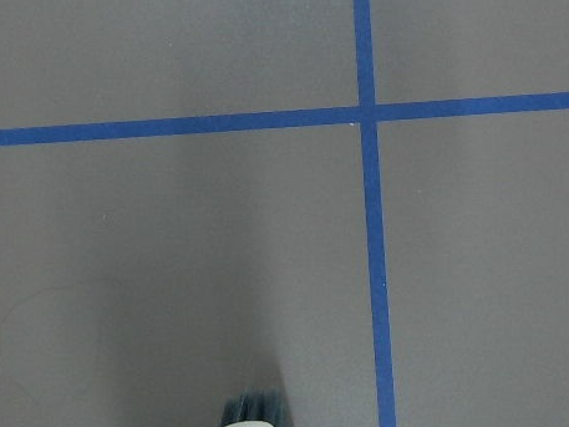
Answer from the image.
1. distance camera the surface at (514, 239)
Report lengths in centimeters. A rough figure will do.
33 cm
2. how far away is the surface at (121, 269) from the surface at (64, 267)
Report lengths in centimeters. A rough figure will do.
3 cm
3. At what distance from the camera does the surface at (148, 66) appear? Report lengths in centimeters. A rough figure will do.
34 cm
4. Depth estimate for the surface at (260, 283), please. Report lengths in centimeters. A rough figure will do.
34 cm
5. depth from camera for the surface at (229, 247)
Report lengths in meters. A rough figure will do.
0.34 m
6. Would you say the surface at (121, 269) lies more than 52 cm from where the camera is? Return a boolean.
False
